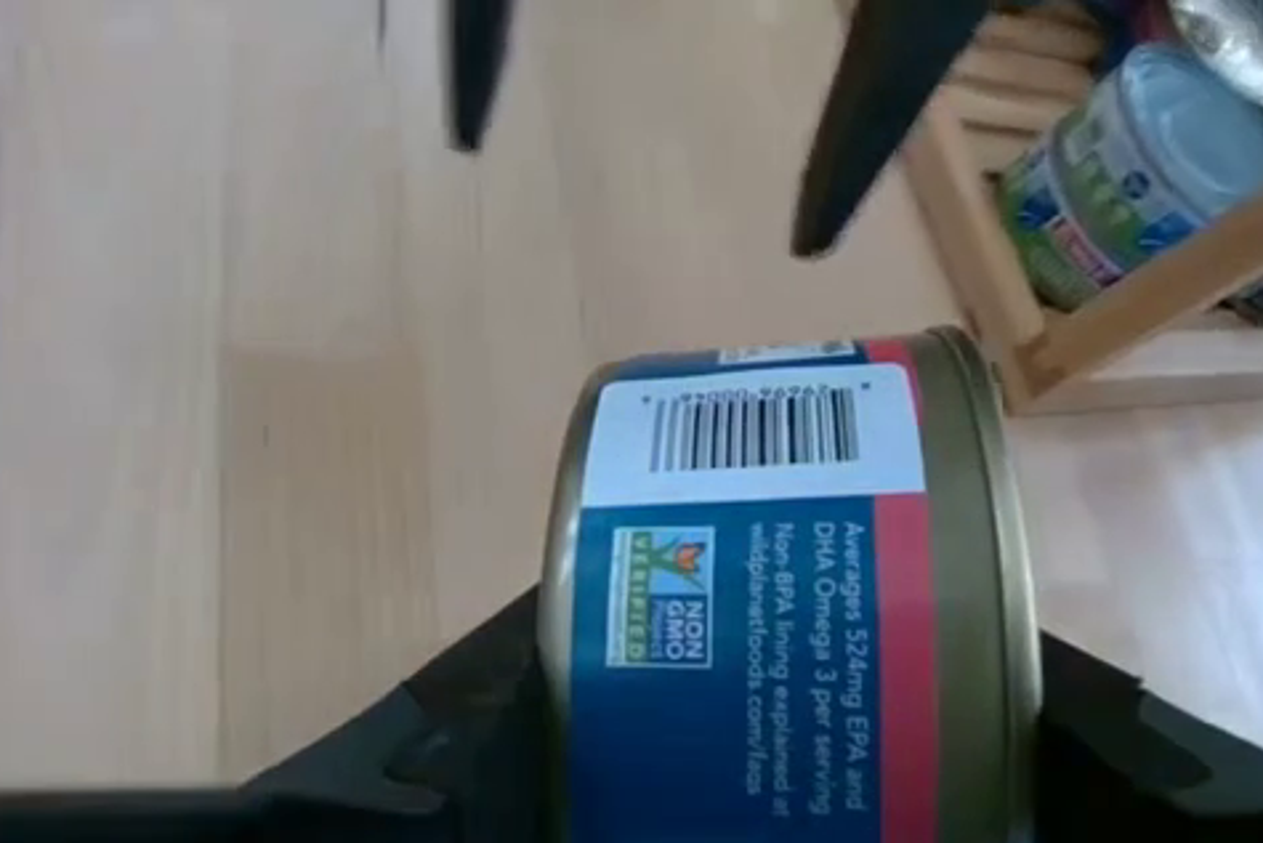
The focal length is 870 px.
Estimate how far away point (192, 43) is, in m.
0.239
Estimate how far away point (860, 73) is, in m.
0.135
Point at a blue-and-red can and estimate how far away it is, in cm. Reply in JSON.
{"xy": [793, 626], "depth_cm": 8.5}
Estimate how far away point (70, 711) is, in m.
0.171
